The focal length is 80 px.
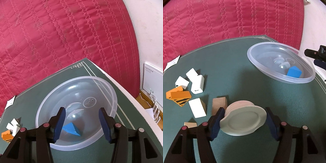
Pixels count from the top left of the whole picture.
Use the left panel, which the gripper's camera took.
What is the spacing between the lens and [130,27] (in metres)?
0.485

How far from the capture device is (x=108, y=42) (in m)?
0.519

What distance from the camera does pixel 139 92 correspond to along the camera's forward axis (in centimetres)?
83.4

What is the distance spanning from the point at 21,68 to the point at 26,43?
178 mm

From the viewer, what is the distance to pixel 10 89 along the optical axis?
1.624 feet

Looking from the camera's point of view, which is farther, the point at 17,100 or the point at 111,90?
the point at 17,100

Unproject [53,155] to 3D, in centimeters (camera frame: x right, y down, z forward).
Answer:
(-6.4, 16.7, 12.4)

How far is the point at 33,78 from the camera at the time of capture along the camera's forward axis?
0.521 meters

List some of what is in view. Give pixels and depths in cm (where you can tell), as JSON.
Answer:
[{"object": "blue block", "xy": [72, 129], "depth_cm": 15.3}, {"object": "bowl", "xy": [112, 104]}]

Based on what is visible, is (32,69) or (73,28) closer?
(73,28)

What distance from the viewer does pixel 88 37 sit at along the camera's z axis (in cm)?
48.6

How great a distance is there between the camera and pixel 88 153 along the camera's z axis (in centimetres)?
11.4

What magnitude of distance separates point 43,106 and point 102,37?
53.4 cm

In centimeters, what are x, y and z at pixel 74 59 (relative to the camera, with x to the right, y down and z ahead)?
(-4.3, -14.5, 53.5)

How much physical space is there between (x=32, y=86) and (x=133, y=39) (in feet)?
2.912

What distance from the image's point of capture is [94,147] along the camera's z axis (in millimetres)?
122

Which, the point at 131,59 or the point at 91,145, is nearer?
the point at 91,145

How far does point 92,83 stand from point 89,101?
6.1cm
